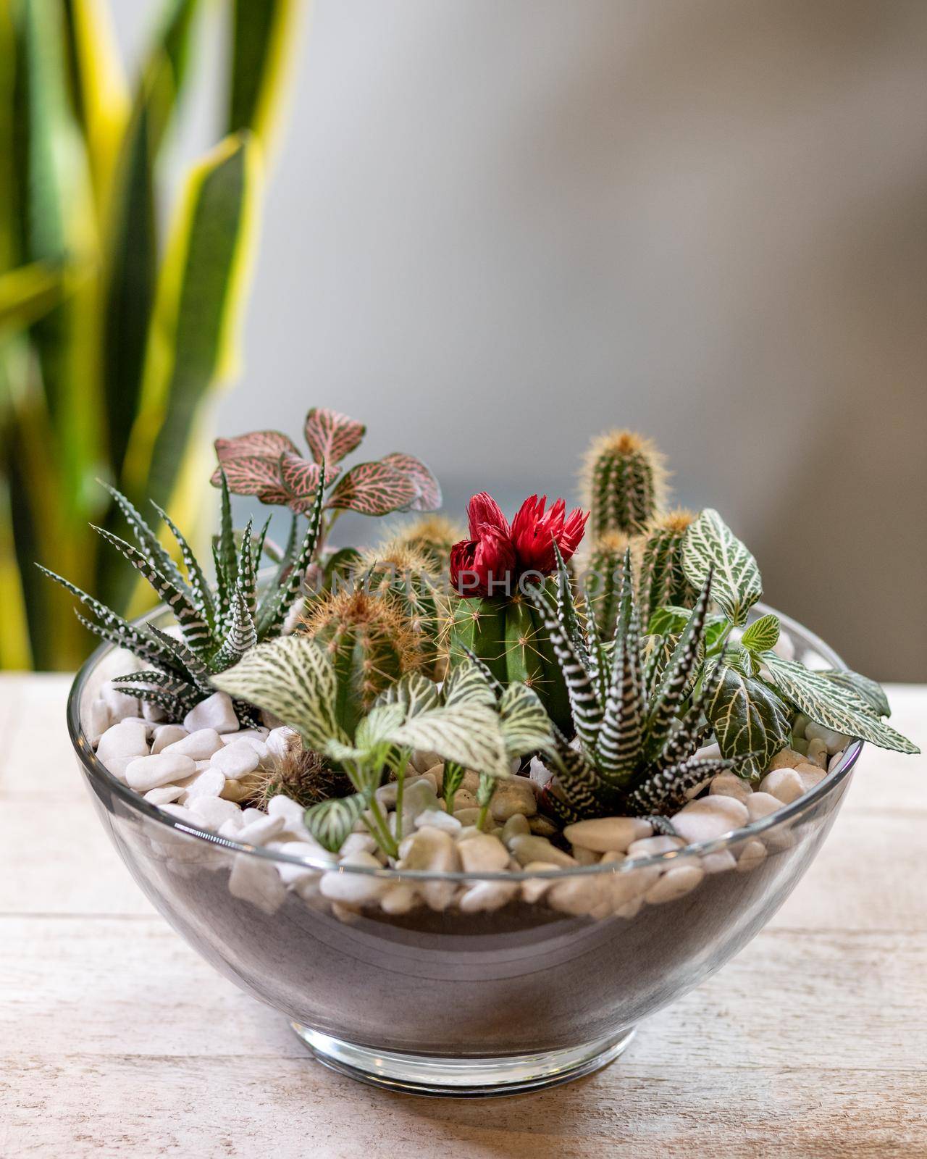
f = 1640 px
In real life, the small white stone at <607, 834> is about 3 cm long.
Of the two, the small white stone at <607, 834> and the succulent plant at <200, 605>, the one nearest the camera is the small white stone.
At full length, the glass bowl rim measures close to 22 cm.
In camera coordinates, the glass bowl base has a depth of 53 cm.
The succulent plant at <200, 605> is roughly 9 cm across.
